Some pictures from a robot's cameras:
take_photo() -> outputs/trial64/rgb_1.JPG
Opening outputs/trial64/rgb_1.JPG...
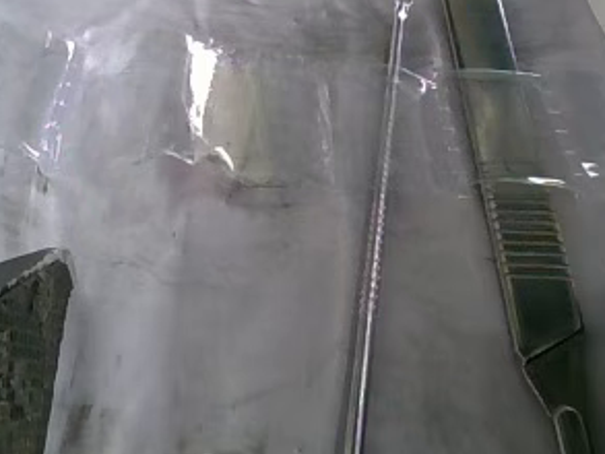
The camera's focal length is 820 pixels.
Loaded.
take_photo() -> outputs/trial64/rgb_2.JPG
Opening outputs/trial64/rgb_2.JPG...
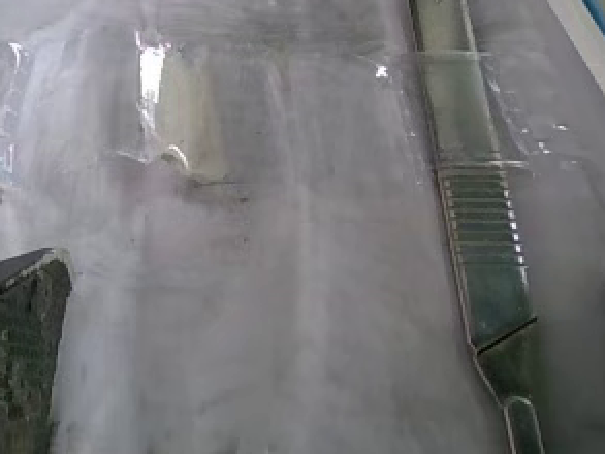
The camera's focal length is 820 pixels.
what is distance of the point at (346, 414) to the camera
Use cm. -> The z-distance from the camera to the point at (346, 414) is 9.4 centimeters.
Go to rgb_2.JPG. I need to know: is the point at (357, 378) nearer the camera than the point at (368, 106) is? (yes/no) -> Yes
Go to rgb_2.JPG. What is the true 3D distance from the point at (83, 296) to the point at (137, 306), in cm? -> The vector from the point at (83, 296) to the point at (137, 306) has a length of 0.7 centimeters.
